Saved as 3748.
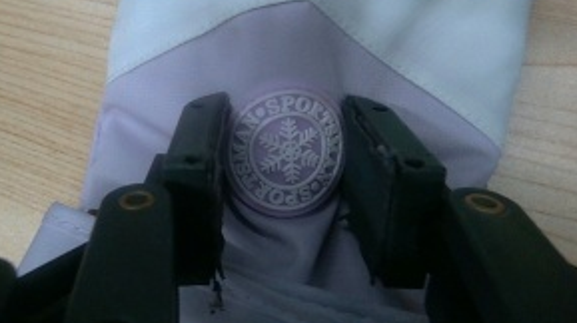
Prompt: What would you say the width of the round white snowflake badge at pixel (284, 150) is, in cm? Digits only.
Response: 2.3

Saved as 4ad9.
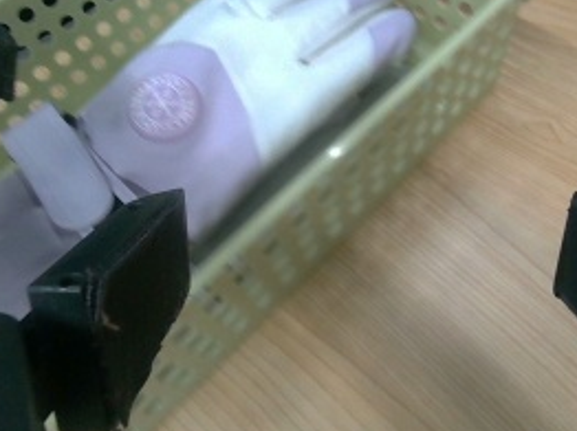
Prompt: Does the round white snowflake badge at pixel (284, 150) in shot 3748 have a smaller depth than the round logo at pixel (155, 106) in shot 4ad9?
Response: Yes

